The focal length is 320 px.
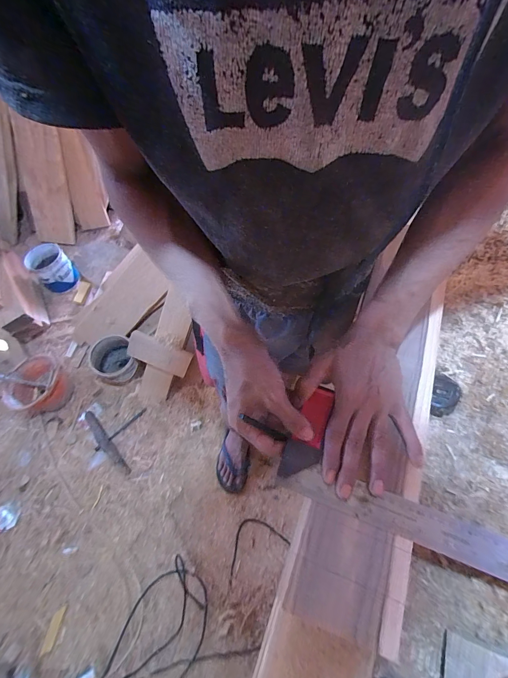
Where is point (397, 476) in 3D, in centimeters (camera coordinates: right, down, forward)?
(16.0, 15.3, 36.0)

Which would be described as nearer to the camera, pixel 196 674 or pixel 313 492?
pixel 313 492

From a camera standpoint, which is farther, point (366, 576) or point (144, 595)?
point (144, 595)

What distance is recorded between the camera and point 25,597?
1.046m

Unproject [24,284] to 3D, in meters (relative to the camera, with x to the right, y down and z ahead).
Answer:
(-1.128, -0.269, 1.584)

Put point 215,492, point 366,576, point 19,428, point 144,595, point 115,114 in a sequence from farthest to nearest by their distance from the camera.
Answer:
point 19,428 → point 215,492 → point 144,595 → point 366,576 → point 115,114

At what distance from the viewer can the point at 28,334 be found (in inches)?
60.33

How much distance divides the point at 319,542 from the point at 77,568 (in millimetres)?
1127

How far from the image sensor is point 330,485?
35.6cm

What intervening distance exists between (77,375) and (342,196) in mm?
1496

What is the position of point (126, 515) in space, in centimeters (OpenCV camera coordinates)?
(-45.0, 62.2, 113.8)

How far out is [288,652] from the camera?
35.7 cm

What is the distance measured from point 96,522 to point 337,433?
1143mm

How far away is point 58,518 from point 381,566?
4.125ft

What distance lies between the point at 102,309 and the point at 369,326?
4.189 ft

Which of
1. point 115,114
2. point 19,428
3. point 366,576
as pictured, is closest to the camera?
point 115,114

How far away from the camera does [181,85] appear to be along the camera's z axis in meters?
0.195

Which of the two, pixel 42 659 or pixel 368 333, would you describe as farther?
pixel 42 659

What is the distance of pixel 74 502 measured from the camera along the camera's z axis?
46.72 inches

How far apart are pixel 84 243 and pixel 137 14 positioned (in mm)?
1897

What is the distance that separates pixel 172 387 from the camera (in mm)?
1352

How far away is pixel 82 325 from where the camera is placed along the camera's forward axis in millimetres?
1416

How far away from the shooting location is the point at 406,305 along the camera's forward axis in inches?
15.07
